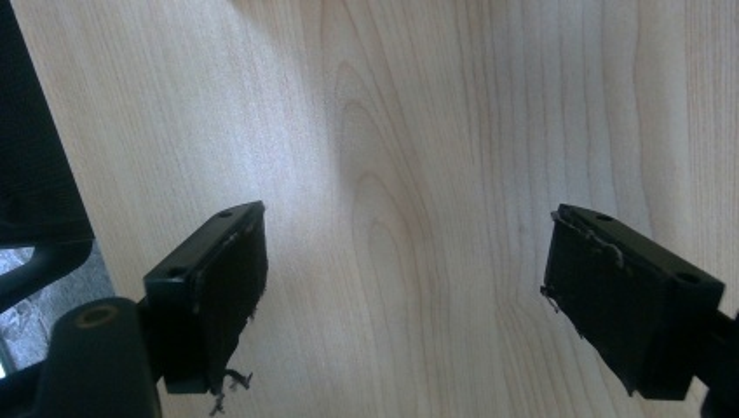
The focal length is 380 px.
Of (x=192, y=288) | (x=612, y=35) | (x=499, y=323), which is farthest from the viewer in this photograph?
(x=499, y=323)

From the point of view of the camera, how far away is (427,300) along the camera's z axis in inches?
6.74

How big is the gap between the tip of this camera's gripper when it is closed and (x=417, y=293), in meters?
0.068

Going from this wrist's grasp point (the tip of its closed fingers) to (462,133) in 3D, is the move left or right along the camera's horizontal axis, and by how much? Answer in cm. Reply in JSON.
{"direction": "right", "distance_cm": 3.0}

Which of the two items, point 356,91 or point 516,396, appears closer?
point 356,91

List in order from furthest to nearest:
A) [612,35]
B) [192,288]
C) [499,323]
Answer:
1. [499,323]
2. [612,35]
3. [192,288]

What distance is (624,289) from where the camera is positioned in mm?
74

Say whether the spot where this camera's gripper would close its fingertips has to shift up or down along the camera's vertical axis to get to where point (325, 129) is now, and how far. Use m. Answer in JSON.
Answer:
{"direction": "up", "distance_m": 0.039}

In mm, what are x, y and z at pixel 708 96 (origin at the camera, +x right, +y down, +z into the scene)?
(134, -44, 149)

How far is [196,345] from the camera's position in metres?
0.067

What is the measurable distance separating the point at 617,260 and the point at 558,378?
131 mm

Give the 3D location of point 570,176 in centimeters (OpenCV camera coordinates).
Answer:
(8.4, -1.3, 15.7)

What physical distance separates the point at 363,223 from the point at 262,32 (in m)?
0.087

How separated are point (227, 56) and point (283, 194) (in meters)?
0.059

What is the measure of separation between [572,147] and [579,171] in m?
0.011

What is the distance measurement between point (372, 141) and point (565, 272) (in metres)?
0.090

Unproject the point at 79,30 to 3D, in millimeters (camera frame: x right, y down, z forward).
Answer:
(-116, -71, 150)

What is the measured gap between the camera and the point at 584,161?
0.156 meters

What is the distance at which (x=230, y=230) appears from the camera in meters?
0.083

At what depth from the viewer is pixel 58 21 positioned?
0.150 meters

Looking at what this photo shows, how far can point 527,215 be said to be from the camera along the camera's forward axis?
0.161 metres

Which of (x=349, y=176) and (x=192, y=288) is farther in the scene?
(x=349, y=176)

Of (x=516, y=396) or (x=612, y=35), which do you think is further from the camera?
(x=516, y=396)

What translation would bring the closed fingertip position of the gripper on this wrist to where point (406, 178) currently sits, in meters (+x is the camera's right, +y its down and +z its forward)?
(0.007, -0.019, 0.047)

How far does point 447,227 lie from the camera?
6.44 inches

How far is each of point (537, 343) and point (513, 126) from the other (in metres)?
0.100

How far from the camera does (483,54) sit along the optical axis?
5.83 inches
